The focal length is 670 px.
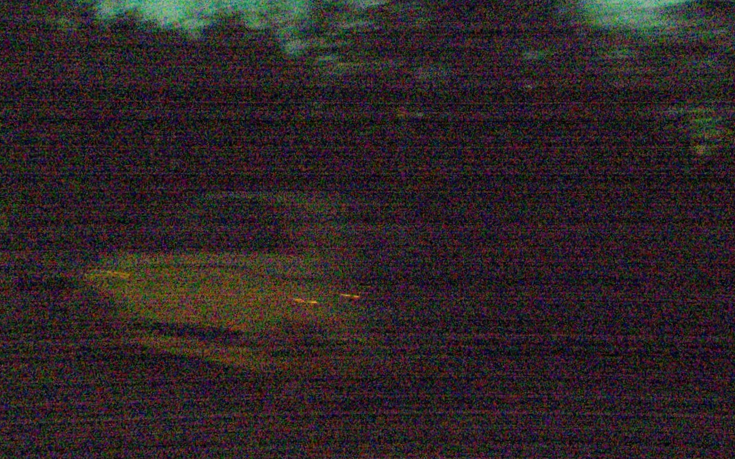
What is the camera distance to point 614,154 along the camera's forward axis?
24.4ft

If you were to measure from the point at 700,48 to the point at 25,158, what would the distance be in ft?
47.5

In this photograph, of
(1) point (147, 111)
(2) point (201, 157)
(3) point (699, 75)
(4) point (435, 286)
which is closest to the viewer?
(4) point (435, 286)

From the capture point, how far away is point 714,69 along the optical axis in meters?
7.54

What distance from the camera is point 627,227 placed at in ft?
25.9

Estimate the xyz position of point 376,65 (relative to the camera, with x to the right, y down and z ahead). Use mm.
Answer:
(132, -2127, 8919)

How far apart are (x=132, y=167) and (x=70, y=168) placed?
2.78 meters

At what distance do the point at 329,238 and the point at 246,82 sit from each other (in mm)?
6277

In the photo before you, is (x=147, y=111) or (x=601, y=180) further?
(x=147, y=111)

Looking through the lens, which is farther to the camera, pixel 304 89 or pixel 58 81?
pixel 58 81

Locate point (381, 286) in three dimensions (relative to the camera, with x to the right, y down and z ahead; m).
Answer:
(0.11, 0.38, 4.79)

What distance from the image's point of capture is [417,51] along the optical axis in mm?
8337

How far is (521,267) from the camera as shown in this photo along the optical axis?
1006 centimetres

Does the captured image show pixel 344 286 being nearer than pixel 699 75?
Yes

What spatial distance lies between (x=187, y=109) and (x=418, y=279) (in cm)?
792

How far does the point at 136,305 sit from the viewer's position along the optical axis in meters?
6.04

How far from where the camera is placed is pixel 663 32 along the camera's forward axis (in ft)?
33.3

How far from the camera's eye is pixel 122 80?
1170 centimetres

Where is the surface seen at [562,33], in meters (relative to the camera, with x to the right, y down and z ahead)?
(2.55, -2.46, 8.34)

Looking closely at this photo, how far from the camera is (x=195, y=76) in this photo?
434 inches

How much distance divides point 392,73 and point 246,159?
12.7 feet

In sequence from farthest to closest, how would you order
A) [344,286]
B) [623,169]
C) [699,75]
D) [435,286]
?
[699,75] → [623,169] → [435,286] → [344,286]

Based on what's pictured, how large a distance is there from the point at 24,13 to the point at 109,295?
13277mm
